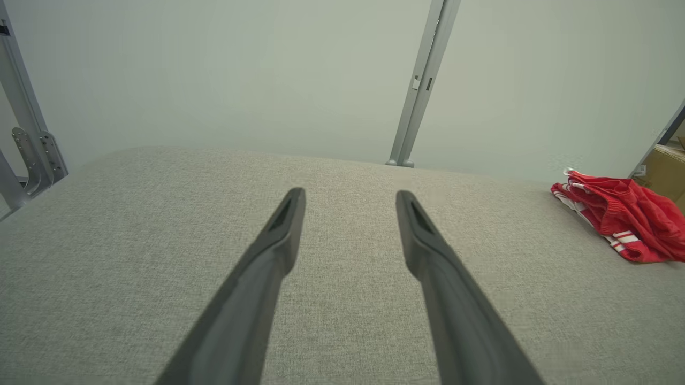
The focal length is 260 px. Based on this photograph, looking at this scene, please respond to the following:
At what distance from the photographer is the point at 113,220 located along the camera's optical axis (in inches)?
10.91

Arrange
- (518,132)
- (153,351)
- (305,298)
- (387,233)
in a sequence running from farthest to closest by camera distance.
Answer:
(518,132) → (387,233) → (305,298) → (153,351)

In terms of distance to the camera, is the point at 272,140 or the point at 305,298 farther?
the point at 272,140

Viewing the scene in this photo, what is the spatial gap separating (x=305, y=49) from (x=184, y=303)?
1.981 feet

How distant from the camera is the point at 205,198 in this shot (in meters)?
0.330

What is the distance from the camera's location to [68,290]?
206 millimetres

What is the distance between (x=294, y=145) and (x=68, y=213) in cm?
54.7

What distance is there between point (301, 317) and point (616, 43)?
3.826ft

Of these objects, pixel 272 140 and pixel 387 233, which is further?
pixel 272 140

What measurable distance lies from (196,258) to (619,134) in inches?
53.72

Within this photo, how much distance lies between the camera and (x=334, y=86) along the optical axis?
0.697 m

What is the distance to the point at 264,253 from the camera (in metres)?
0.077

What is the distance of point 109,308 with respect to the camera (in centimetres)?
20.1

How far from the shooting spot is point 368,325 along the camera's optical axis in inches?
8.93

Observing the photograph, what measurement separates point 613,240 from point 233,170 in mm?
605

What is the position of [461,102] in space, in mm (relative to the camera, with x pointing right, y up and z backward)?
(361, 242, -787)

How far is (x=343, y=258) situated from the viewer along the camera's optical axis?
28.4 cm

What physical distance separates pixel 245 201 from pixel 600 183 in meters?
0.565

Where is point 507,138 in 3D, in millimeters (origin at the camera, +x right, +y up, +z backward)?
(570, 150, -887)

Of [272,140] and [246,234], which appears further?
[272,140]

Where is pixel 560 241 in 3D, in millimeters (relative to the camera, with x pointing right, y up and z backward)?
(323, -90, -374)

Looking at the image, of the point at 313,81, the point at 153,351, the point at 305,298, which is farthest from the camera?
the point at 313,81

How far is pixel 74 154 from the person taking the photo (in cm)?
67.1
